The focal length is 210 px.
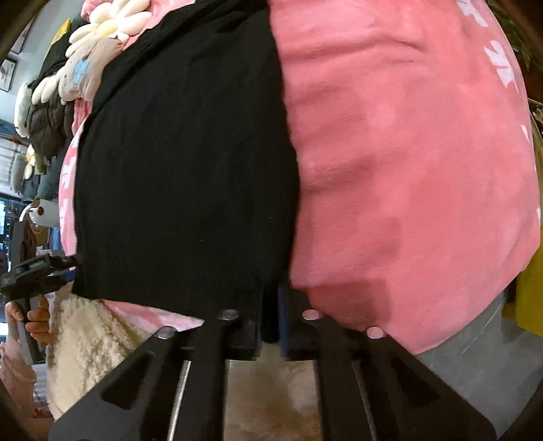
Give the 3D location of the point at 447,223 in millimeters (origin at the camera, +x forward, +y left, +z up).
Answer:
(101, -116, -2)

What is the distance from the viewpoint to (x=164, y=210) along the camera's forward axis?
0.487ft

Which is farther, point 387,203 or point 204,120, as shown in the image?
point 204,120

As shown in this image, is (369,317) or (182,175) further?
(182,175)

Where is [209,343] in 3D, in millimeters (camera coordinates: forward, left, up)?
(61, 22, -43)

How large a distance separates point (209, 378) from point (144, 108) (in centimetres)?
22.5

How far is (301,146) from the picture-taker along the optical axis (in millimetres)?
129

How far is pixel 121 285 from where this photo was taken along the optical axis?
0.16 m

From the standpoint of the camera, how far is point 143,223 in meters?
0.16

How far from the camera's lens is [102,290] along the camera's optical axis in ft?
0.56

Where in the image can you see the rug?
[85, 339]

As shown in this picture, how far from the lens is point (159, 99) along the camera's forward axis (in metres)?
0.15

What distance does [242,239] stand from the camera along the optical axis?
0.429ft

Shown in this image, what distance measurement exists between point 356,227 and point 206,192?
0.10 metres

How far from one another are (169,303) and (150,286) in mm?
25

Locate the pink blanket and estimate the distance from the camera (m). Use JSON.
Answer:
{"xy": [407, 170], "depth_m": 0.112}

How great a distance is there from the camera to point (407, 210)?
11.1 cm

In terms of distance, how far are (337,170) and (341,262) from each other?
0.06 meters
